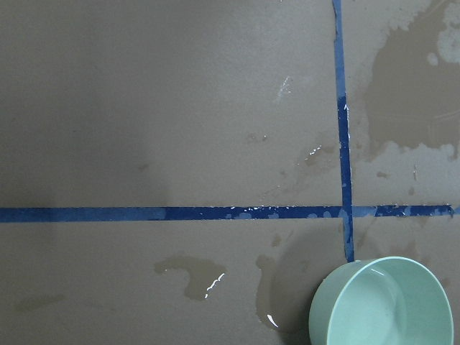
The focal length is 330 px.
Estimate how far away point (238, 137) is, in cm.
27.2
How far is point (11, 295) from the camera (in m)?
0.214
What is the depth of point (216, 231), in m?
0.260
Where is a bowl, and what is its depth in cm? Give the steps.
Location: (381, 302)
Edge pixels: (312, 300), (448, 300)
Size in pixels = 448 - 312 = 136 px
Physical size: about 11.0 cm
Distance from the camera = focal length * physical size / size in pixels = 330 * 11.0 / 136 = 26.7 cm
